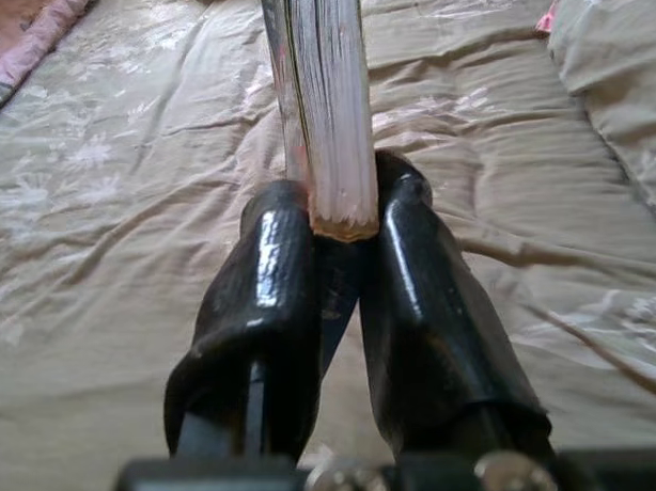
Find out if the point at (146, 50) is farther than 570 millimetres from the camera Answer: yes
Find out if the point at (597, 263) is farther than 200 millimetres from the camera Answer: yes
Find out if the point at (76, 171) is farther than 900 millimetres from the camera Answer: no
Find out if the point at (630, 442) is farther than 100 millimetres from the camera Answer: yes
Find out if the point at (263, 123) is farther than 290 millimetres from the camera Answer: yes
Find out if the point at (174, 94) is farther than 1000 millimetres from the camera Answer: no
